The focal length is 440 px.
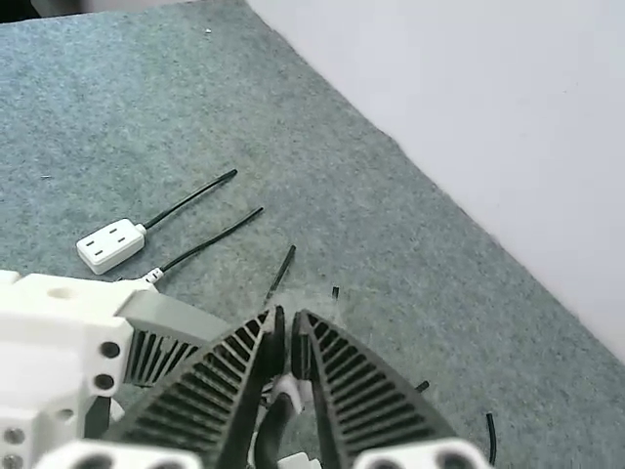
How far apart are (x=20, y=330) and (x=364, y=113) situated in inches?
21.38

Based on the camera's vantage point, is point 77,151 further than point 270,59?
No

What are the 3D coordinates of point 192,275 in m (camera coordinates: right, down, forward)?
(-0.115, 0.036, 0.398)

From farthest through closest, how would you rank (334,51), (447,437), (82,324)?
(334,51), (82,324), (447,437)

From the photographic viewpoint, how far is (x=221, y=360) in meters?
0.10

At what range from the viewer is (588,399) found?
0.43m

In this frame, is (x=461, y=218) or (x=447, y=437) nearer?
(x=447, y=437)

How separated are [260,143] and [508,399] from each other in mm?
367

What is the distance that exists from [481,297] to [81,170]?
1.396ft

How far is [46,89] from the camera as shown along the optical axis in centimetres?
48.3

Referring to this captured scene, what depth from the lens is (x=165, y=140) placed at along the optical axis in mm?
478

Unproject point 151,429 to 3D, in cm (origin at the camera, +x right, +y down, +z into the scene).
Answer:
(-3.1, 3.6, 8.1)

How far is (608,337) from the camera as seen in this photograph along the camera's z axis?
497mm

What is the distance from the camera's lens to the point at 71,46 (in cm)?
52.9

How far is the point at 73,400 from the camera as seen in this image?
12.8 centimetres

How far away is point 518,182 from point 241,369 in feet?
1.56

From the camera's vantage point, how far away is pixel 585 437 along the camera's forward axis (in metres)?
0.41

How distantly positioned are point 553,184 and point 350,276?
9.50 inches

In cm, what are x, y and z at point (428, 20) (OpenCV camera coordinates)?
(12.0, -24.0, 49.3)

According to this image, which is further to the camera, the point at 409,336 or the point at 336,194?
the point at 336,194

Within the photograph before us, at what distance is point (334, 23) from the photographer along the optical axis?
0.58m

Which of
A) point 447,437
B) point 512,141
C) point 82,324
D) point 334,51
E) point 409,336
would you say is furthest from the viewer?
point 334,51

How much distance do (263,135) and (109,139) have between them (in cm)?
16.3
